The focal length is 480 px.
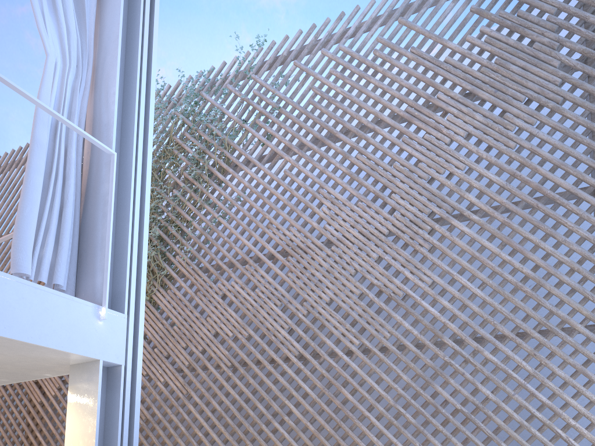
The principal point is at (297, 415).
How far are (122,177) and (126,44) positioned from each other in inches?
19.8

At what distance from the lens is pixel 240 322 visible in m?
3.39

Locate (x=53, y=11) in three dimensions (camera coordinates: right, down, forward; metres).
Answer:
(-0.77, -1.28, 1.51)

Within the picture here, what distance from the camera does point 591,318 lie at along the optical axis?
2.48 meters

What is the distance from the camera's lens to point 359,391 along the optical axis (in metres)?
2.97

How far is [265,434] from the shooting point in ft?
15.6

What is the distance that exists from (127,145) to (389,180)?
6.38ft

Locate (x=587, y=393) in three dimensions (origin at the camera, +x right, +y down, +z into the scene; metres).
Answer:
(1.49, -0.11, 2.45)

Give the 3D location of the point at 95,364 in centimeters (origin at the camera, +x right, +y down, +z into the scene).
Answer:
(-61, -15, 145)

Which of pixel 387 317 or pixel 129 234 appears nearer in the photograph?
pixel 129 234

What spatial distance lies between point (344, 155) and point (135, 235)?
2.16 meters

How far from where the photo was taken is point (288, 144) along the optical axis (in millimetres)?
3396

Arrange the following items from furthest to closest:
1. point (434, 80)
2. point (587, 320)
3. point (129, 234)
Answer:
point (434, 80) > point (587, 320) > point (129, 234)

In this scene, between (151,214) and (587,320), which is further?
(151,214)

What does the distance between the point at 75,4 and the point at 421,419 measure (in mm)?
3266

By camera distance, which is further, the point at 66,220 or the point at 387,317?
the point at 387,317

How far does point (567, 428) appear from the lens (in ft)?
8.27

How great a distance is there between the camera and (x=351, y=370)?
4.34 meters

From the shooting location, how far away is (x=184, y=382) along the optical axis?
3546mm

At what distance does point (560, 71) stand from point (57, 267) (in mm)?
2934

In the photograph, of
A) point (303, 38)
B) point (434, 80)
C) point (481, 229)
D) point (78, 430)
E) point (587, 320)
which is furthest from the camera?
point (303, 38)

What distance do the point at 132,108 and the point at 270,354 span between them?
1.80 meters

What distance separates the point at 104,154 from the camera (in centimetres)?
154
